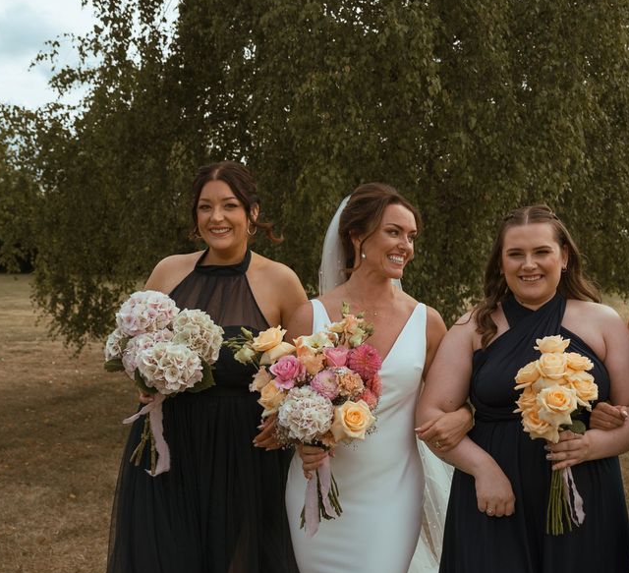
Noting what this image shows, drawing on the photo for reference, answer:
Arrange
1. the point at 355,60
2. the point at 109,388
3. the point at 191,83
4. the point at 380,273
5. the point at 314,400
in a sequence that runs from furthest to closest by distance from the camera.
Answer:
the point at 109,388
the point at 191,83
the point at 355,60
the point at 380,273
the point at 314,400

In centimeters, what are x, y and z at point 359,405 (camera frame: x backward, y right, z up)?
(-324, 19, -49)

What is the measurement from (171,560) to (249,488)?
19.9 inches

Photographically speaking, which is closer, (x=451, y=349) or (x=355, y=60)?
(x=451, y=349)

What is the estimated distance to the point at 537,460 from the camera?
322 cm

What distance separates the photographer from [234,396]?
3.99 m

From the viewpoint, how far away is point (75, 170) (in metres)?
11.7

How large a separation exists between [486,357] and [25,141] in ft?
34.8

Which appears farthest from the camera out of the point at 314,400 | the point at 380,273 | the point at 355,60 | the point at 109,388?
the point at 109,388

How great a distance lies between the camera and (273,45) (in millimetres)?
7750

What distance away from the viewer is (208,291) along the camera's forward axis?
420cm

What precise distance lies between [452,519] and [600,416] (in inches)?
31.4

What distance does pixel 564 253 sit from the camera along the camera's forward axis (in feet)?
11.5

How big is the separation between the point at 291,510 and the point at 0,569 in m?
4.00

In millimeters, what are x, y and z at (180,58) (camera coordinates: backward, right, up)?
(-10162, -1718, 2922)

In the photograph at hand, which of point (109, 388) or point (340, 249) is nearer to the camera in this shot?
point (340, 249)

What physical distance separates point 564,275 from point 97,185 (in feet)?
30.1

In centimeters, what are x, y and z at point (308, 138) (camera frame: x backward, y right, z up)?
(-761, -6, 143)

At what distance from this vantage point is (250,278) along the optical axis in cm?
426

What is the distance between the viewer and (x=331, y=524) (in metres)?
3.79

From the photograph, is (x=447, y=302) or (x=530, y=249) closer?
(x=530, y=249)

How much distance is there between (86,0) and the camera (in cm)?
997

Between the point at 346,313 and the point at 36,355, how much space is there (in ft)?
63.6
